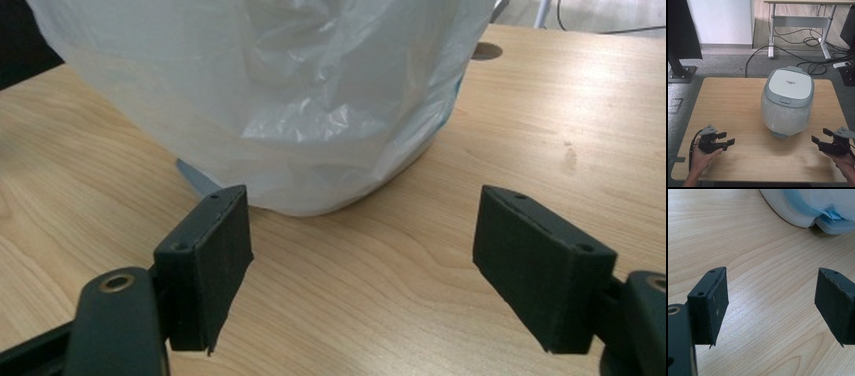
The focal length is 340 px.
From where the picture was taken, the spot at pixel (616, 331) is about 63 mm away.
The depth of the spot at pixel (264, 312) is 192 mm.
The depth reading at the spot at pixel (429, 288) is 191 mm.
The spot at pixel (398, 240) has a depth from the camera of 217 mm.
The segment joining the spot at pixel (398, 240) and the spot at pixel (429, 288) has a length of 37 mm.
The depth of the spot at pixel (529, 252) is 78 mm.
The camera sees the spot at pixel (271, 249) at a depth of 223 mm.
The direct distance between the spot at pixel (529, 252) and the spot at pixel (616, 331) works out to 21 mm.
